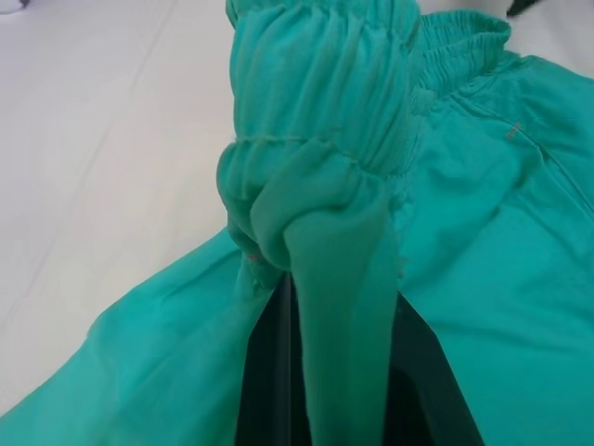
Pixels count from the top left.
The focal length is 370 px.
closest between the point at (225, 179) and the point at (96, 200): the point at (225, 179)
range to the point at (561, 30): 0.25 metres
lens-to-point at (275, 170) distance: 0.06 metres
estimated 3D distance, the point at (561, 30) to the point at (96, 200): 0.35 metres
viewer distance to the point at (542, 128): 0.16 metres
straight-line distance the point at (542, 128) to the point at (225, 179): 0.16 metres
